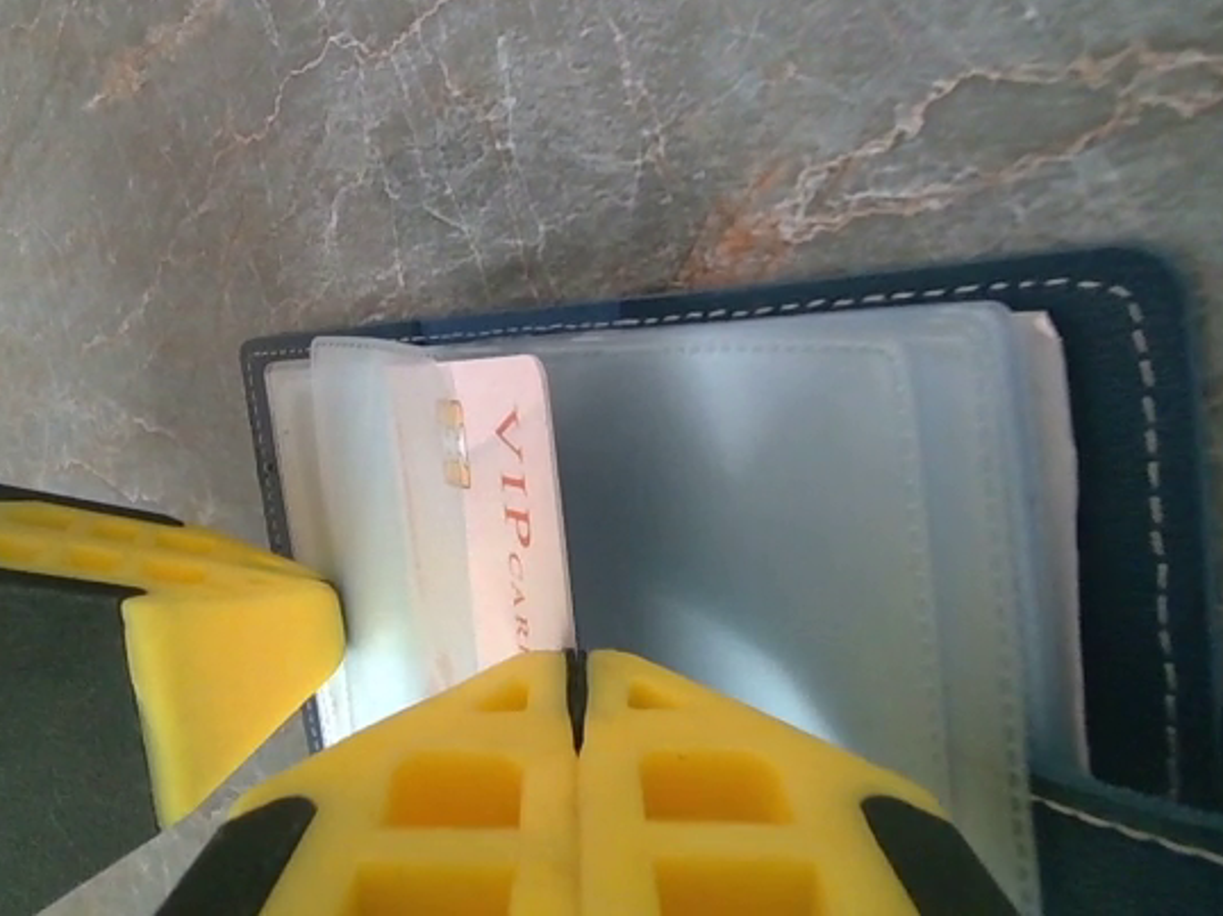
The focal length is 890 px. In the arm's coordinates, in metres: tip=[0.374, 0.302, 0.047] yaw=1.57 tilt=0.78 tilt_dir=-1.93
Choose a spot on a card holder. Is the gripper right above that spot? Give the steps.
Card holder: pixel (1183, 826)
Going straight down, the gripper lands at: (700, 628)
Error right in the picture ≈ 0.050 m
Error up in the picture ≈ 0.000 m
Picture right, in the arm's axes = (cos(yaw), sin(yaw)) = (cos(1.57), sin(1.57)) = (0.001, 1.000)
Picture up, in the arm's axes = (-sin(yaw), cos(yaw)) = (-1.000, 0.001)
Move = error right × picture right + error up × picture up = 0.050 × (0.001, 1.000) + 0.000 × (-1.000, 0.001) = (0.000, 0.050) m
Target = tip + move = (0.374, 0.302) + (0.000, 0.050) = (0.374, 0.352) m
Length of the move = √(0.000² + 0.050²) = 0.050 m
Lined up (within 0.02 m)? 0.050 ≥ 0.02, so no
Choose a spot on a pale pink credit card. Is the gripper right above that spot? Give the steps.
Pale pink credit card: pixel (496, 417)
Going straight down, the gripper lands at: (700, 628)
Error right in the picture ≈ -0.020 m
Error up in the picture ≈ 0.026 m
Picture right, in the arm's axes = (cos(yaw), sin(yaw)) = (cos(1.57), sin(1.57)) = (0.001, 1.000)
Picture up, in the arm's axes = (-sin(yaw), cos(yaw)) = (-1.000, 0.001)
Move = error right × picture right + error up × picture up = -0.020 × (0.001, 1.000) + 0.026 × (-1.000, 0.001) = (-0.026, -0.020) m
Target = tip + move = (0.374, 0.302) + (-0.026, -0.020) = (0.348, 0.282) m
Length of the move = √((-0.026)² + (-0.020)²) = 0.033 m
Lined up (within 0.02 m)? 0.033 ≥ 0.02, so no
